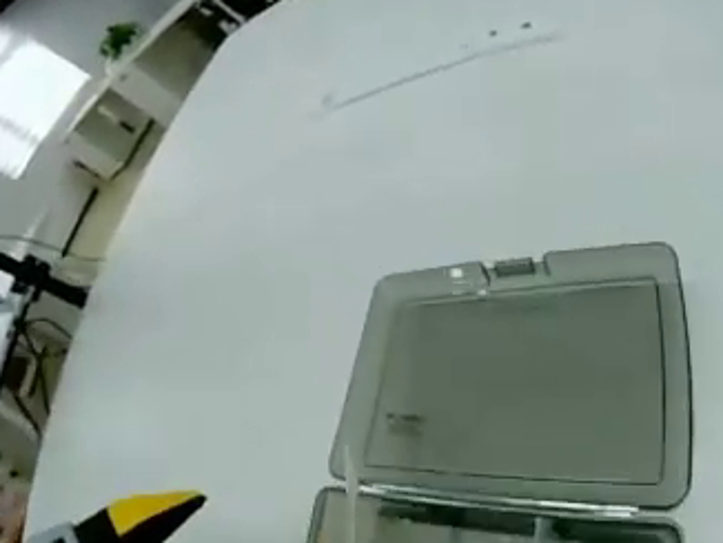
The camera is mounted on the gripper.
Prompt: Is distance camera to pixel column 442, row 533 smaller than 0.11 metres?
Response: nope

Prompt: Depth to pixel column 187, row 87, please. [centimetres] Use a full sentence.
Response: Pixel column 187, row 87 is at a depth of 343.5 centimetres.

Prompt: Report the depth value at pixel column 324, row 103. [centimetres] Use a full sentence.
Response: Pixel column 324, row 103 has a depth from the camera of 50.6 centimetres.

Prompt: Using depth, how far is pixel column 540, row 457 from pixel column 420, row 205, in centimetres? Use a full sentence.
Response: Measured in 3D, the distance from pixel column 540, row 457 to pixel column 420, row 205 is 20.3 centimetres.

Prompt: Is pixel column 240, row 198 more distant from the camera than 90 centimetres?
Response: nope

